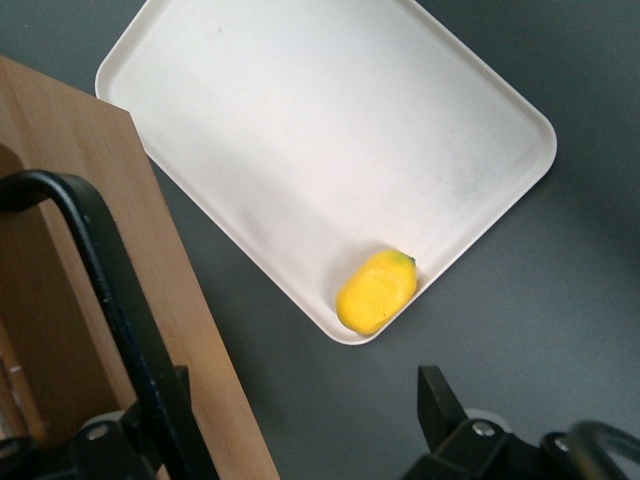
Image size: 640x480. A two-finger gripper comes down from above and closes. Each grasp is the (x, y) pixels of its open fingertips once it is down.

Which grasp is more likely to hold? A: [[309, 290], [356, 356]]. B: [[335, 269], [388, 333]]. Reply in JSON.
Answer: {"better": "B", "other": "slips"}

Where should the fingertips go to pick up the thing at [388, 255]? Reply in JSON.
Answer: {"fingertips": [[349, 259], [404, 315]]}

